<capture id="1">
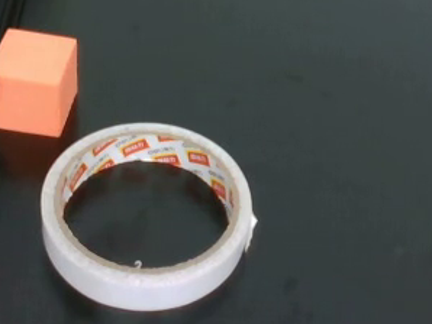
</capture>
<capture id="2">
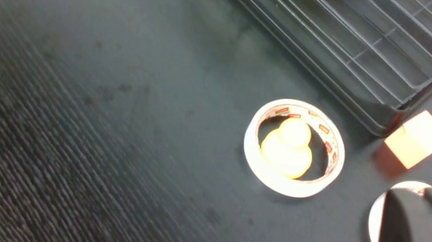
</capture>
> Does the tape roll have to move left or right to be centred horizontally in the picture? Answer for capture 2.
left
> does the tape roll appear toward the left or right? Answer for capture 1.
left
